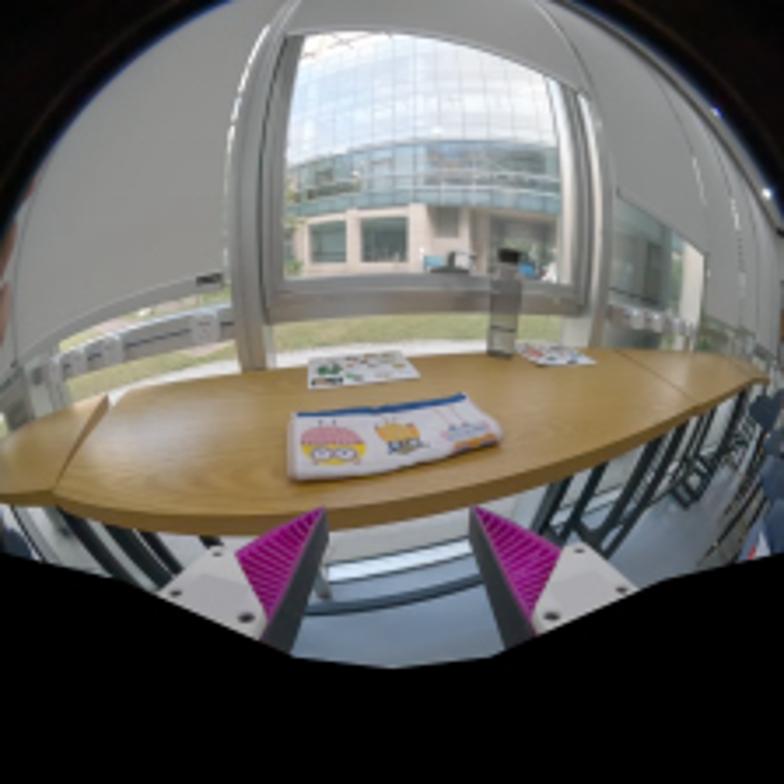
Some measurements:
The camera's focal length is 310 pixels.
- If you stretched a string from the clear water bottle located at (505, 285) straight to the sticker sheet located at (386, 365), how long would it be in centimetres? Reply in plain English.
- The direct distance between the clear water bottle located at (505, 285) and the sticker sheet located at (386, 365) works out to 31.4 centimeters.
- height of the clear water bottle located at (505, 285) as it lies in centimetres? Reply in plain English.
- The clear water bottle located at (505, 285) stands 22.7 centimeters high.
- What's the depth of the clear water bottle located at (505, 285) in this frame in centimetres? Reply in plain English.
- The clear water bottle located at (505, 285) sits 60.7 centimeters from the camera.
